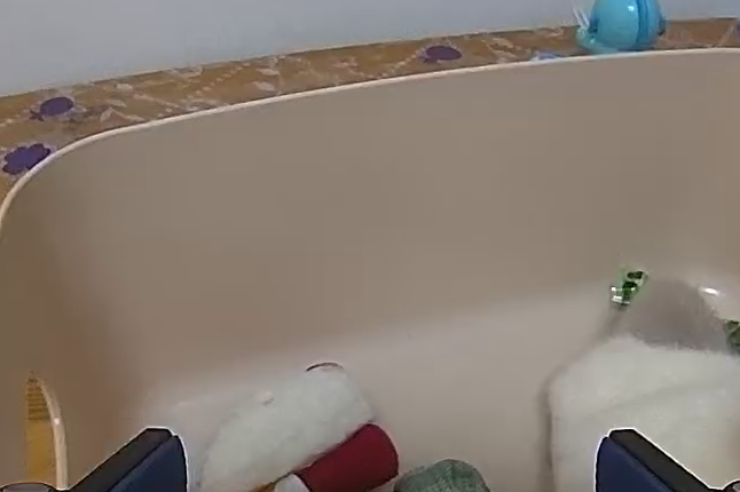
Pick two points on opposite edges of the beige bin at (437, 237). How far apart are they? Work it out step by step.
Physical size ~ 14.8 cm
Edges: (509, 65), (546, 484)
Size in the image = sqrt((546 - 509)**2 + (484 - 65)**2) = 421 px
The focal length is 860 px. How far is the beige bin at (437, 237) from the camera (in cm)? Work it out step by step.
Distance from the camera = focal length * physical size / size in the image = 860 * 14.8 / 421 = 30.2 cm
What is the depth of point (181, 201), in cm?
27.1
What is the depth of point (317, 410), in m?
0.259
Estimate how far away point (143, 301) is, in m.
0.286
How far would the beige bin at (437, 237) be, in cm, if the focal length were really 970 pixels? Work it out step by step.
Distance from the camera = focal length * physical size / size in the image = 970 * 14.8 / 421 = 34.1 cm
